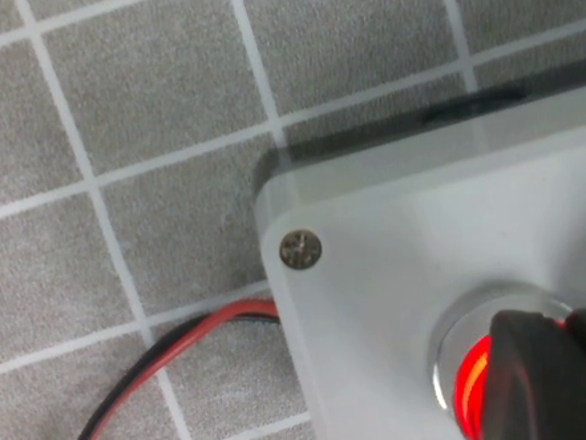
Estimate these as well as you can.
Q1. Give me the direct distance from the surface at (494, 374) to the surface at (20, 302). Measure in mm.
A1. 131

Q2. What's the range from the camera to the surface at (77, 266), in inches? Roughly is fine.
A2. 8

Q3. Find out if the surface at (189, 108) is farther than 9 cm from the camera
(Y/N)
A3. Y

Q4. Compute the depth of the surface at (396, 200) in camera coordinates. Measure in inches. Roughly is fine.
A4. 5

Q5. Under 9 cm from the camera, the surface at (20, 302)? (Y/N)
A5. N

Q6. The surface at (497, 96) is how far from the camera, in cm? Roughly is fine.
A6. 20

